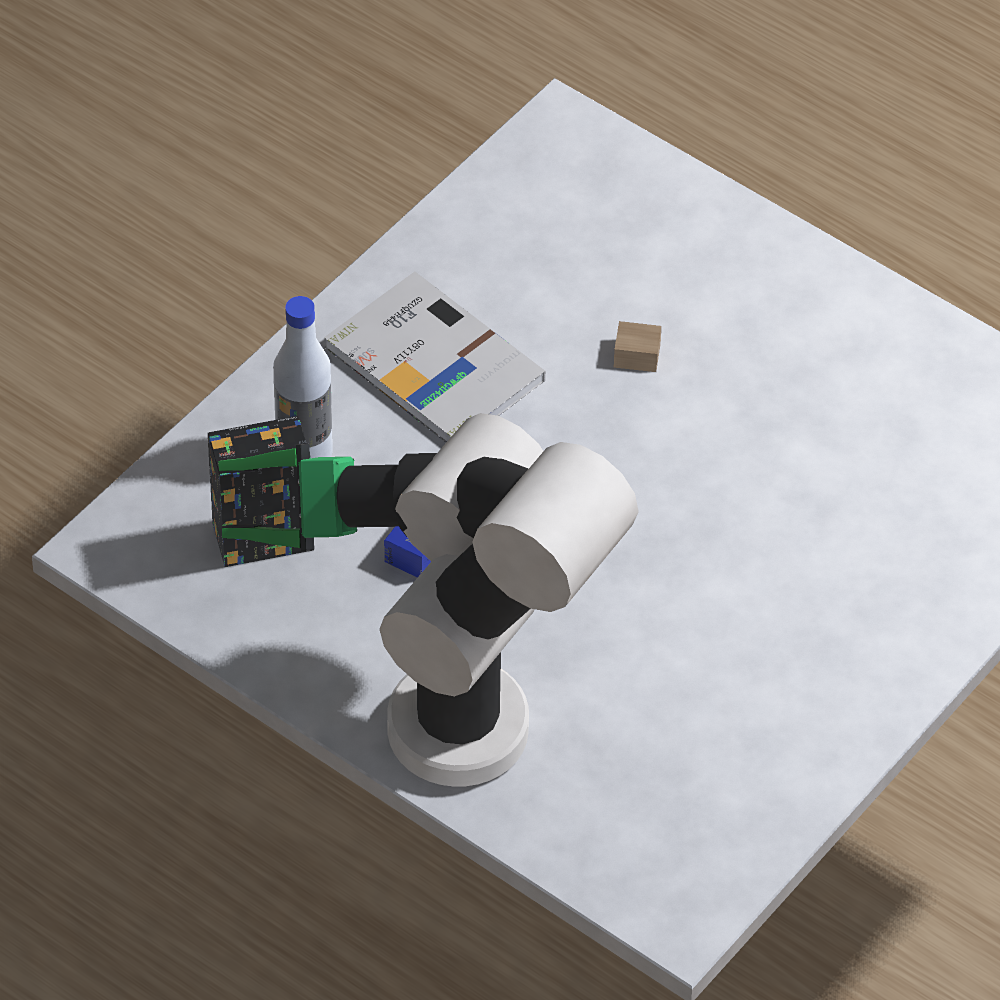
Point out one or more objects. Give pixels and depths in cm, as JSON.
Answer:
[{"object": "box", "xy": [256, 489], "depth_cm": 469.0}, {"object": "bottle", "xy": [304, 378], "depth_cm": 474.7}]

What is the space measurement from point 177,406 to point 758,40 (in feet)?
3.37

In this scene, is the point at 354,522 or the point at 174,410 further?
the point at 174,410

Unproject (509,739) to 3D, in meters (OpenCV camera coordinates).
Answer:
(0.010, 0.241, 4.598)

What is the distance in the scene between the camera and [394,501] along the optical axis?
14.725 ft

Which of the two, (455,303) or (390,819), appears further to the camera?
(390,819)

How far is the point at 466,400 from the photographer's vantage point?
4903mm

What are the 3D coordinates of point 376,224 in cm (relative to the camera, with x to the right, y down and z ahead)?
(-16.5, -36.9, 611.2)

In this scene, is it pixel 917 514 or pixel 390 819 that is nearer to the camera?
pixel 917 514

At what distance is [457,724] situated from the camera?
456.8 cm

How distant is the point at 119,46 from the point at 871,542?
1.89 m

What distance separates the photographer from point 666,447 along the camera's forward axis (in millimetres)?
4888

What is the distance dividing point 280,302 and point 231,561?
4.240 feet

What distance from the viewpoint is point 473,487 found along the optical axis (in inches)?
173.13

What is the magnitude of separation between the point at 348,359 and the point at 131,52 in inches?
58.22

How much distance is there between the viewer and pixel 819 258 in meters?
5.06

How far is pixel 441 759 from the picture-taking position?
15.031ft

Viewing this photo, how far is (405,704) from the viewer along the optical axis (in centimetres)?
462.4
